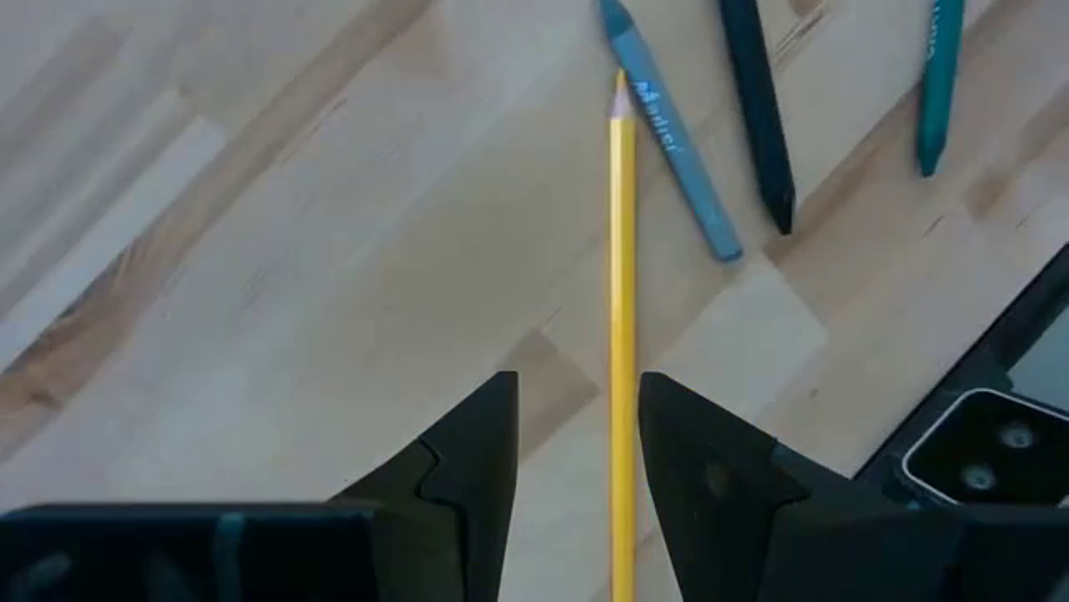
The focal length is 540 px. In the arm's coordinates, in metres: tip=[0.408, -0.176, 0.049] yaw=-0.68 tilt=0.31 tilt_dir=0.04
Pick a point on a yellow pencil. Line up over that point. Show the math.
Yellow pencil: pixel (622, 126)
Spot straight below the gripper: (526, 340)
Offset right in the picture ≈ 0.029 m
Offset up in the picture ≈ 0.064 m
Picture right, in the arm's axes = (cos(yaw), sin(yaw)) = (cos(-0.68), sin(-0.68)) = (0.778, -0.629)
Picture up, in the arm's axes = (-sin(yaw), cos(yaw)) = (0.629, 0.778)
Move = offset right · picture right + offset up · picture up = 0.029 · (0.778, -0.629) + 0.064 · (0.629, 0.778) = (0.063, 0.032) m
Goal = tip + move = (0.408, -0.176) + (0.063, 0.032) = (0.471, -0.144) m
Distance to move = √(0.063² + 0.032²) = 0.071 m
Lined up before moving (within 0.02 m)? 0.071 ≥ 0.02, so no
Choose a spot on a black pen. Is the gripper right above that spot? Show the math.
Black pen: pixel (762, 132)
Spot straight below the gripper: (526, 340)
Offset right in the picture ≈ 0.074 m
Offset up in the picture ≈ 0.064 m
Picture right, in the arm's axes = (cos(yaw), sin(yaw)) = (cos(-0.68), sin(-0.68)) = (0.778, -0.629)
Picture up, in the arm's axes = (-sin(yaw), cos(yaw)) = (0.629, 0.778)
Move = offset right · picture right + offset up · picture up = 0.074 · (0.778, -0.629) + 0.064 · (0.629, 0.778) = (0.098, 0.003) m
Goal = tip + move = (0.408, -0.176) + (0.098, 0.003) = (0.506, -0.173) m
Distance to move = √(0.098² + 0.003²) = 0.098 m
Lined up (within 0.02 m)? 0.098 ≥ 0.02, so no
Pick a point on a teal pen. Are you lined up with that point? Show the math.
Teal pen: pixel (941, 66)
Spot straight below the gripper: (526, 340)
Offset right in the picture ≈ 0.141 m
Offset up in the picture ≈ 0.088 m
Picture right, in the arm's axes = (cos(yaw), sin(yaw)) = (cos(-0.68), sin(-0.68)) = (0.778, -0.629)
Picture up, in the arm's axes = (-sin(yaw), cos(yaw)) = (0.629, 0.778)
Move = offset right · picture right + offset up · picture up = 0.141 · (0.778, -0.629) + 0.088 · (0.629, 0.778) = (0.165, -0.020) m
Goal = tip + move = (0.408, -0.176) + (0.165, -0.020) = (0.573, -0.196) m
Distance to move = √(0.165² + (-0.020)²) = 0.166 m
Lined up (within 0.02 m)? 0.166 ≥ 0.02, so no
